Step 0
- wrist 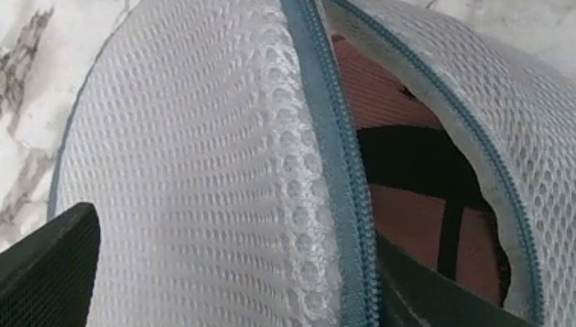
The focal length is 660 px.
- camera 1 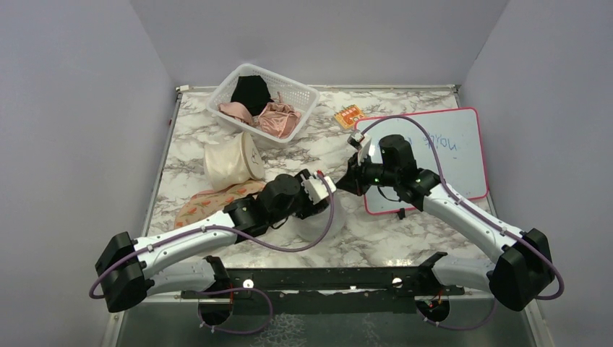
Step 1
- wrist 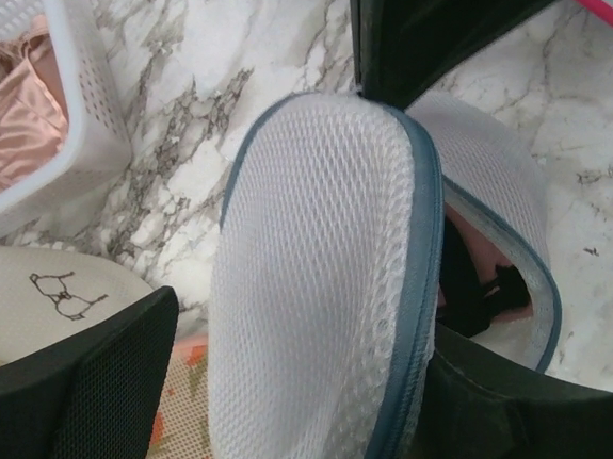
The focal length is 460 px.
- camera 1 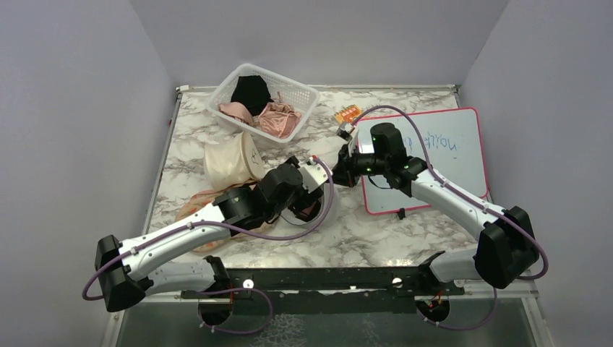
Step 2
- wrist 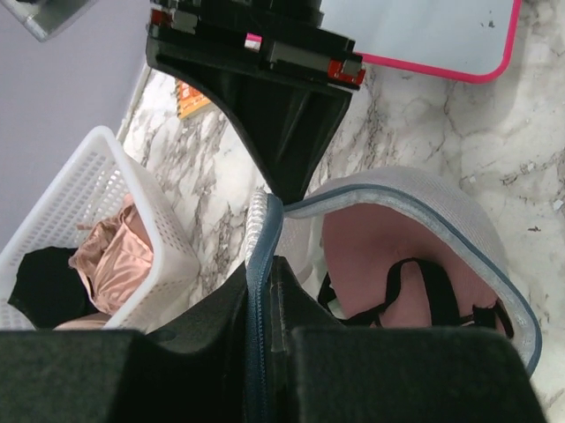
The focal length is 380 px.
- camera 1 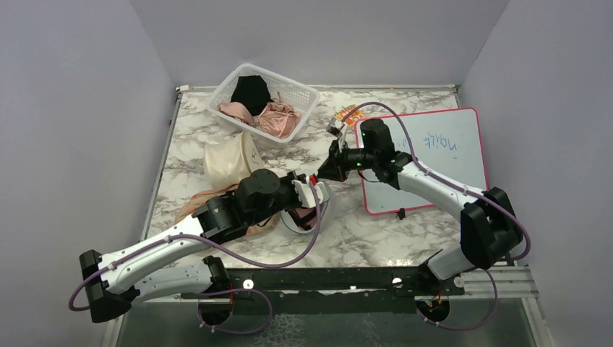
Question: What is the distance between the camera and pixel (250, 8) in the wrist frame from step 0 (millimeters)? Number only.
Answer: 129

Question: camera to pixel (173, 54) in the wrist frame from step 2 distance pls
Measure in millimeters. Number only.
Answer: 161

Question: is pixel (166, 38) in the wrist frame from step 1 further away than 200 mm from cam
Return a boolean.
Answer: true

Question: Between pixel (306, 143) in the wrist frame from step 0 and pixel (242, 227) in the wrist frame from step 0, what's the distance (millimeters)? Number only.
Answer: 23

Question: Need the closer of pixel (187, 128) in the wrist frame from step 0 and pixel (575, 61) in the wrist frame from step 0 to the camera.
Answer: pixel (187, 128) in the wrist frame from step 0

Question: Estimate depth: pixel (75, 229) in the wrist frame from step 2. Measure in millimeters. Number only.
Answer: 598

